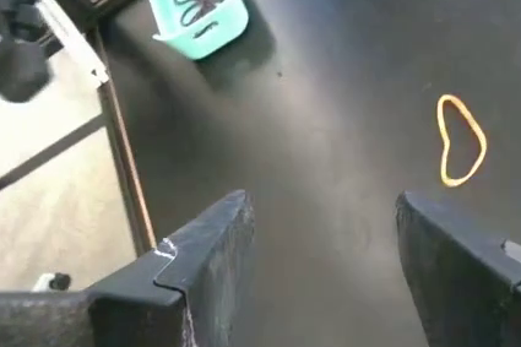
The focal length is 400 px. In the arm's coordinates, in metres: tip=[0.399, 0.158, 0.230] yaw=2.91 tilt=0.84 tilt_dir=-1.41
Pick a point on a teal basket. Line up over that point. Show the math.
Teal basket: at (200, 38)
Where the gripper would land: (426, 277)
Offset right in the picture ≈ -0.198 m
Offset up in the picture ≈ 0.246 m
Picture right, in the arm's axes = (cos(yaw), sin(yaw)) = (cos(2.91), sin(2.91)) = (-0.973, 0.230)
Picture up, in the arm's axes = (-sin(yaw), cos(yaw)) = (-0.230, -0.973)
Move = offset right × picture right + offset up × picture up = -0.198 × (-0.973, 0.230) + 0.246 × (-0.230, -0.973) = (0.136, -0.285) m
New position = tip + move = (0.399, 0.158) + (0.136, -0.285) = (0.535, -0.127) m
Distance to move = √(0.136² + (-0.285)²) = 0.316 m
Already lined up (within 0.02 m)? 0.316 ≥ 0.02, so no
